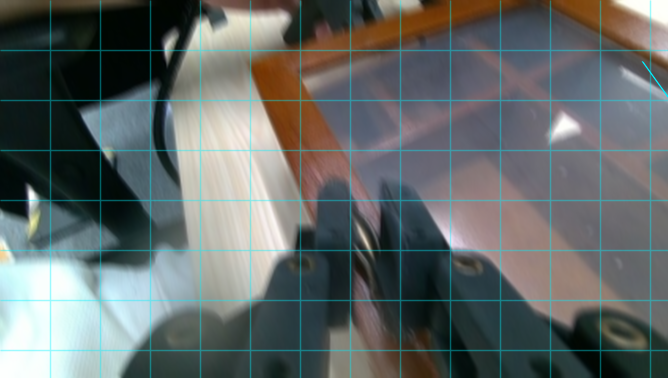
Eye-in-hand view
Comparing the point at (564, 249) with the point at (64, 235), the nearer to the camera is the point at (564, 249).
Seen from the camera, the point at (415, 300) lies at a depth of 3.2 inches.
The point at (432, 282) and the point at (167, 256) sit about 12.5 inches from each other.
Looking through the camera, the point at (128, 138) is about 58.1 inches away.
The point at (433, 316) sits 3.1 inches from the camera.
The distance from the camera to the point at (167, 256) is 13.1 inches.
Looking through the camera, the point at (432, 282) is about 3.1 inches away.
